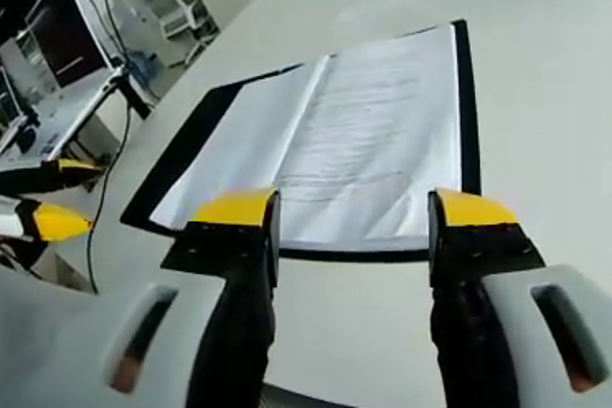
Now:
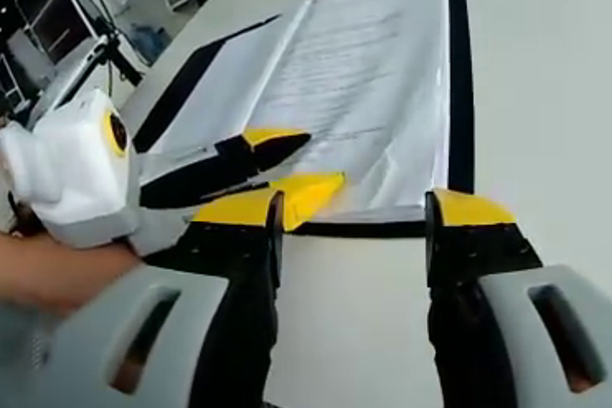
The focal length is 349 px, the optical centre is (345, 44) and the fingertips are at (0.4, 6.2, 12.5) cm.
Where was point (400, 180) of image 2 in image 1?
[419, 215]
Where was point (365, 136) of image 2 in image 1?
[388, 179]
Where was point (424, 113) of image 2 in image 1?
[440, 164]
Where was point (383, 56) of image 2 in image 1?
[401, 114]
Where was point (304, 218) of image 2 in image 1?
[337, 248]
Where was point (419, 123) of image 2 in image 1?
[436, 172]
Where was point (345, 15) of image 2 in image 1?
[364, 74]
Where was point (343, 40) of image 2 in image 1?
[364, 97]
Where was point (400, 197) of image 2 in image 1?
[421, 229]
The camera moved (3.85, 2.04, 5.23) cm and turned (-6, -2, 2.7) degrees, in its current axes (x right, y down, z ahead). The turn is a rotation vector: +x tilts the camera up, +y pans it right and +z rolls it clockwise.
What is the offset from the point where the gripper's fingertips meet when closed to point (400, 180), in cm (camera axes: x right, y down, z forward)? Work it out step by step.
Match in image 1: (419, 215)
Lens distortion: too large to triangulate
Depth ~ 18.1 cm
Right of the camera ~ 3.0 cm
Down from the camera ~ 7.6 cm
Offset = (right, down, depth) - fingertips = (3.0, 7.6, 18.1) - (0.4, 6.2, 12.5) = (2.6, 1.4, 5.6) cm
Between the fingers? no
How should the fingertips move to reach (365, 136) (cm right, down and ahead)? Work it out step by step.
Match in image 1: (388, 179)
Lens distortion: too large to triangulate
Depth ~ 22.3 cm
Right of the camera = (x - centre x) * depth / focal length = (365 - 345) * 22.3 / 349 = 1.3 cm
Down from the camera = (y - centre y) * depth / focal length = (136 - 44) * 22.3 / 349 = 5.9 cm
Offset = (right, down, depth) - fingertips = (1.3, 5.9, 22.3) - (0.4, 6.2, 12.5) = (0.9, -0.3, 9.8) cm
Between the fingers? no
